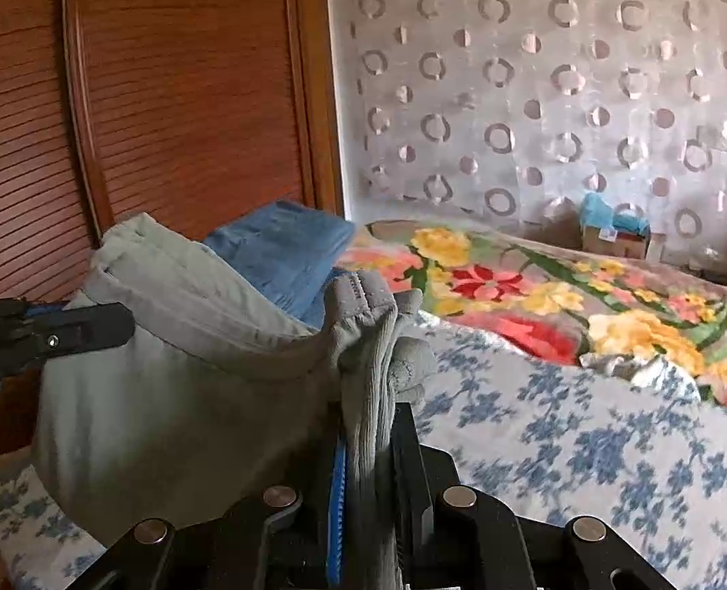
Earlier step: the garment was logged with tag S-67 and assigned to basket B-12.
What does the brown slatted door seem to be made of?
Wood
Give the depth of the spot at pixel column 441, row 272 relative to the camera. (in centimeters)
112.4
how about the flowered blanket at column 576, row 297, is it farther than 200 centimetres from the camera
No
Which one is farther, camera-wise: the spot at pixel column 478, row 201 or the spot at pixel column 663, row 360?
spot at pixel column 478, row 201
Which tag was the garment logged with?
S-67
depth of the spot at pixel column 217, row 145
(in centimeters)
96.1
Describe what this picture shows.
A black gripper holds up a grey-green piece of cloth over a bed with flower-patterned covers, with a brown slatted door and a circle-patterned curtain behind.
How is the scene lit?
Soft, fairly dim indoor light
